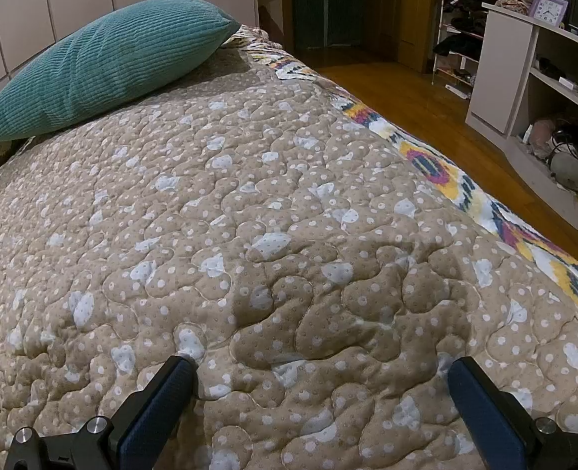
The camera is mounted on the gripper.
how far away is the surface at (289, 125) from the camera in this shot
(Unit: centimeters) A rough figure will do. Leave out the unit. 22
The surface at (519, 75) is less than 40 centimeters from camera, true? no
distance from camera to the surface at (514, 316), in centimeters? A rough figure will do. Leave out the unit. 10
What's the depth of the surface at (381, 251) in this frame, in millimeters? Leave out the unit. 125
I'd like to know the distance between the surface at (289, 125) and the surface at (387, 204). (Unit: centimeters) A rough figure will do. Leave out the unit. 11
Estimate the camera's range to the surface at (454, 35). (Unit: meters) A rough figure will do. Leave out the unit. 1.45
